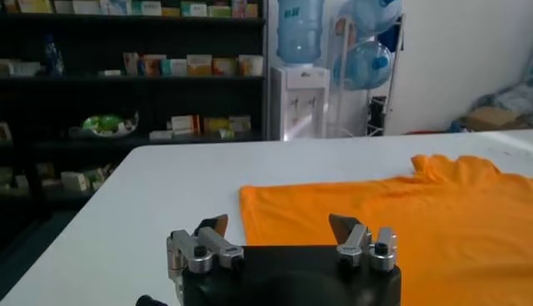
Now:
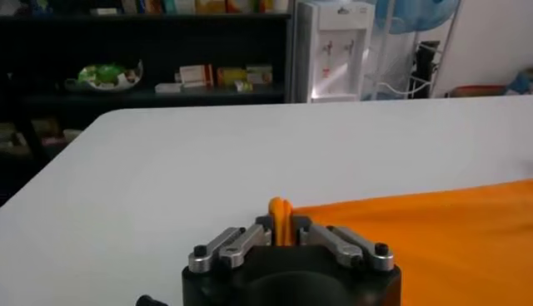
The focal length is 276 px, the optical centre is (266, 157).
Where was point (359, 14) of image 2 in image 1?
[318, 77]
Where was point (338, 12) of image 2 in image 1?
[301, 76]
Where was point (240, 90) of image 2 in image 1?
[223, 136]
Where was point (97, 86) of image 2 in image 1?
[98, 133]
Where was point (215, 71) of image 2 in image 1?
[202, 120]
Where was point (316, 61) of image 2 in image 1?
[286, 112]
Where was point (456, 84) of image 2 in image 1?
[406, 130]
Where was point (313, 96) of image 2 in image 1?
[285, 139]
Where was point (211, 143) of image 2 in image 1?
[207, 164]
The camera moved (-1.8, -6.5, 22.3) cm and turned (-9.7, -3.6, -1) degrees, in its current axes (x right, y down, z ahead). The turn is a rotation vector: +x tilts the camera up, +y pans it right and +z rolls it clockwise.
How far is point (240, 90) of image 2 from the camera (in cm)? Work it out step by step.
Same point in image 1: (223, 136)
Lens distortion: small
Corrected for the turn = (223, 136) rotated by (9.7, 3.6, 1) degrees = (240, 88)
Disparity in y = 88 - 90 = -2 px, too small to triangulate
Estimated depth ≈ 145.3 cm
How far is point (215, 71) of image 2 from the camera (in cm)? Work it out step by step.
Same point in image 1: (202, 120)
Lens distortion: small
Corrected for the turn = (202, 120) rotated by (9.7, 3.6, 1) degrees = (219, 71)
Disparity in x = 219 - 215 = 4 px, too small to triangulate
Estimated depth ≈ 160.1 cm
